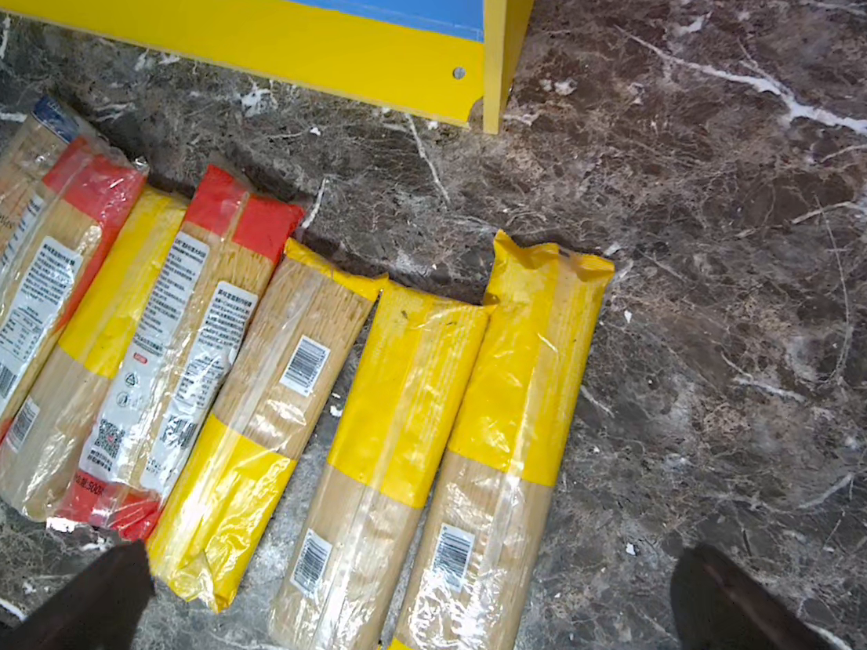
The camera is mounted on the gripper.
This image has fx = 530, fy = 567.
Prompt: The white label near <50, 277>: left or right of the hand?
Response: left

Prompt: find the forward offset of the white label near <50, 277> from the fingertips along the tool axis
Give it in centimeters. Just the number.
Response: 30.8

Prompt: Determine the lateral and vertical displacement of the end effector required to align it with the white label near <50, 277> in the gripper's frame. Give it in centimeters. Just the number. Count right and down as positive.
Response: [-28.6, 10.5]

